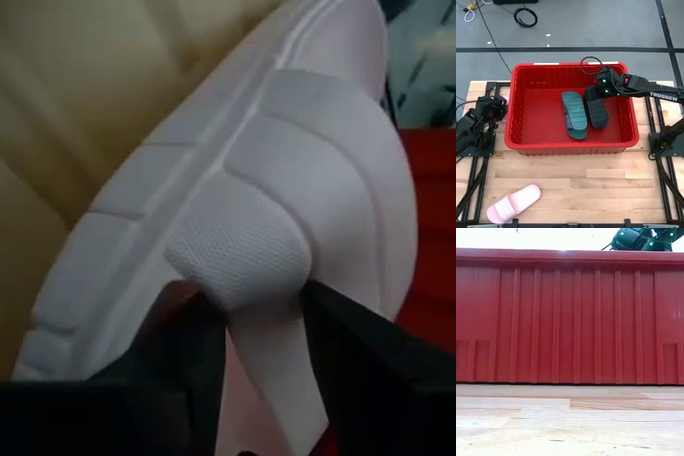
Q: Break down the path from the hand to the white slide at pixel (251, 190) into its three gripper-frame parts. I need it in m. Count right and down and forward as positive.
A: [-0.005, -0.032, -0.005]
